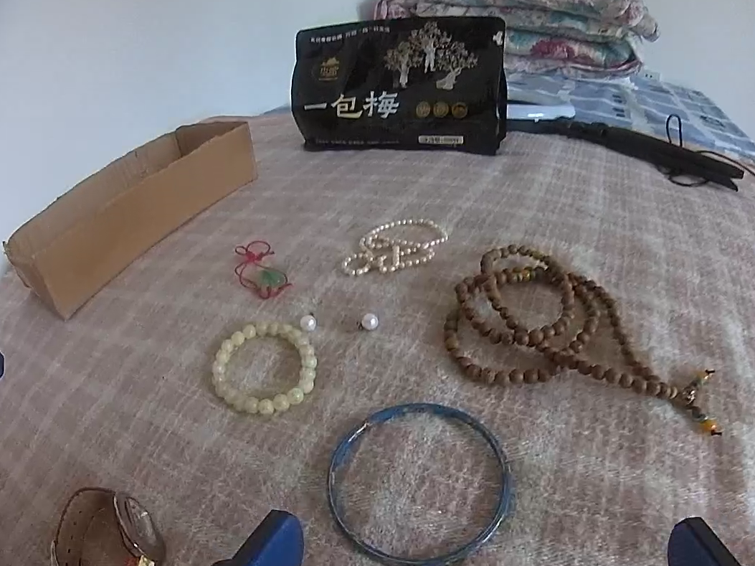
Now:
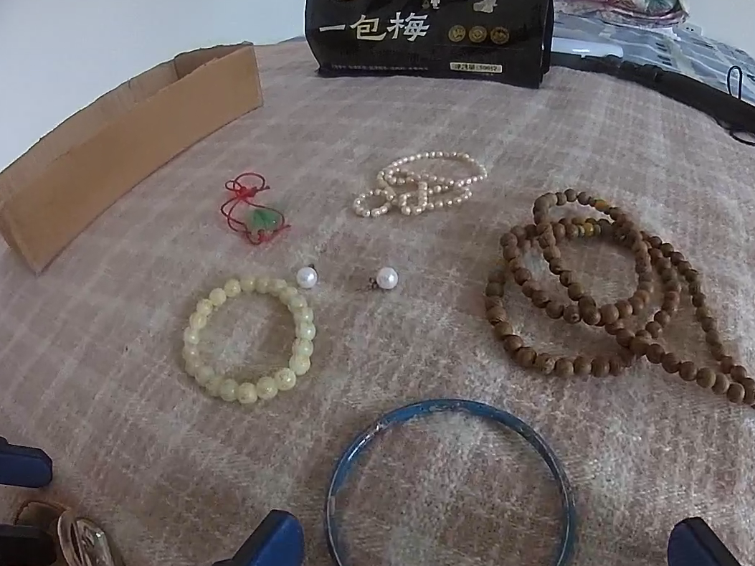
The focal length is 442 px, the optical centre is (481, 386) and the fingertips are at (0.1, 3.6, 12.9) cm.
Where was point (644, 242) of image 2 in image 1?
[570, 281]
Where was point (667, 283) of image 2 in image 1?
[588, 310]
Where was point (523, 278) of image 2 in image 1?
[471, 315]
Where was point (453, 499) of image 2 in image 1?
[420, 470]
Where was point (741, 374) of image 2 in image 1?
[648, 373]
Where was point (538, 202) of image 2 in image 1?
[484, 258]
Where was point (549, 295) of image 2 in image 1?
[490, 326]
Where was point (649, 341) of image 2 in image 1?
[570, 354]
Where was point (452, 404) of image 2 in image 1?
[419, 407]
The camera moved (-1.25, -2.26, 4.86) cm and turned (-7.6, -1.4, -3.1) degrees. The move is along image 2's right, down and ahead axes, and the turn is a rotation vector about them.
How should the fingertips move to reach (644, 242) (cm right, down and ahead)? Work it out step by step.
Same point in image 1: (570, 281)
Lens distortion: too large to triangulate
Depth by eye ≈ 17.3 cm
Right of the camera ≈ 7.0 cm
Down from the camera ≈ -6.2 cm
From the fingertips = (right, down, depth) − fingertips = (7.0, -6.2, 17.3) − (0.1, 3.6, 12.9) = (6.9, -9.8, 4.4) cm
Between the fingers? no
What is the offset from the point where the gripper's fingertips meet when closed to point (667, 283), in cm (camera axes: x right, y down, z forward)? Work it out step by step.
Same point in image 1: (588, 310)
Lens distortion: too large to triangulate
Depth by eye ≈ 16.9 cm
Right of the camera ≈ 7.7 cm
Down from the camera ≈ -4.3 cm
From the fingertips = (right, down, depth) − fingertips = (7.7, -4.3, 16.9) − (0.1, 3.6, 12.9) = (7.6, -7.9, 4.0) cm
Between the fingers? no
